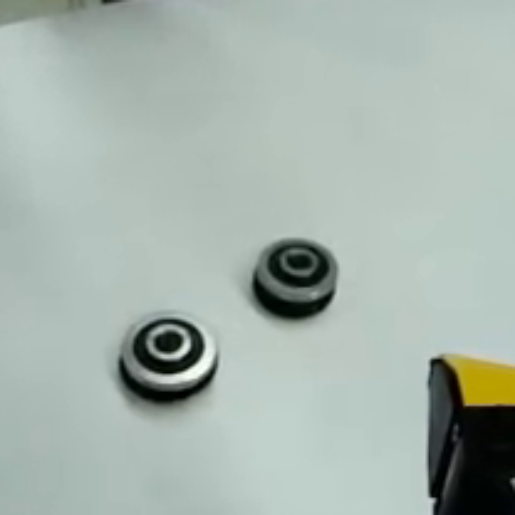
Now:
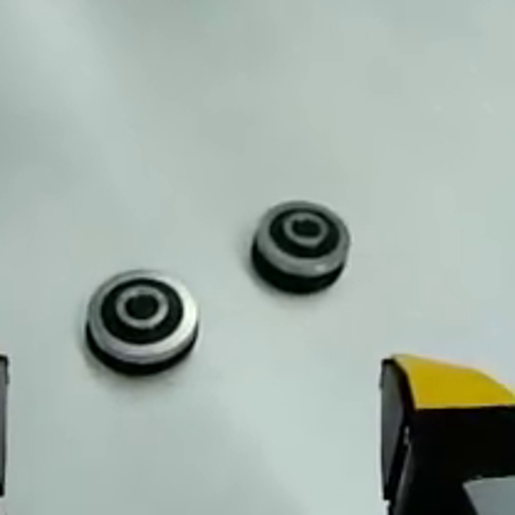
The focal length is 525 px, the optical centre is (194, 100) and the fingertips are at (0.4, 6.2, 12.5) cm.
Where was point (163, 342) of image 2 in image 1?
[189, 371]
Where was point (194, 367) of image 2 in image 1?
[216, 392]
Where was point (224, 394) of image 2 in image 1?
[242, 416]
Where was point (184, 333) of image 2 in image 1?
[207, 362]
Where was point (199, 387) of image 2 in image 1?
[222, 410]
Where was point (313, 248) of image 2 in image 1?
[307, 278]
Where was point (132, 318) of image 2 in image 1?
[161, 352]
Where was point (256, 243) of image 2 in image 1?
[256, 278]
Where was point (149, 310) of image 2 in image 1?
[175, 345]
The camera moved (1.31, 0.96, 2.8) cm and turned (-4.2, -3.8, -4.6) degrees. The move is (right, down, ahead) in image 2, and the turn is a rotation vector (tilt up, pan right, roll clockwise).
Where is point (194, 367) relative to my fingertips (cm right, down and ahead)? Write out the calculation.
In image 1: (216, 392)
Lens distortion: noticeable, but triangulation still works here
With the camera's turn undone = (216, 392) rotated by (4.2, 3.8, 4.6) degrees = (228, 347)
Disparity in x = 228 - 194 = 34 px
Pixels from centre = 228 - 194 = 34 px
Depth = (focal length * move right - pixels from centre * move ahead) / disparity = (525 * 1.31 - 34 * 2.8) / 34 = (687.75 - 95.2) / 34 = 592.55 / 34 = 17.4 cm
Right of the camera ≈ 0.0 cm
Down from the camera ≈ 9.7 cm
From the fingertips = (right, down, depth) - fingertips = (0.0, 9.7, 17.4) - (0.4, 6.2, 12.5) = (-0.4, 3.5, 4.9) cm
Would the fingertips close on that exact spot? no
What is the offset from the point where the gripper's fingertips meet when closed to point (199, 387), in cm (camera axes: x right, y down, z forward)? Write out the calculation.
In image 1: (222, 410)
Lens distortion: noticeable, but triangulation still works here
With the camera's turn undone = (222, 410) rotated by (4.2, 3.8, 4.6) degrees = (233, 364)
Disparity in x = 233 - 199 = 34 px
Pixels from centre = 233 - 194 = 39 px
Depth = (focal length * move right - pixels from centre * move ahead) / disparity = (525 * 1.31 - 39 * 2.8) / 34 = (687.75 - 109.2) / 34 = 578.55 / 34 = 17.0 cm
Right of the camera ≈ 0.2 cm
Down from the camera ≈ 10.4 cm
From the fingertips = (right, down, depth) - fingertips = (0.2, 10.4, 17.0) - (0.4, 6.2, 12.5) = (-0.2, 4.2, 4.5) cm
Would the fingertips close on that exact spot? no
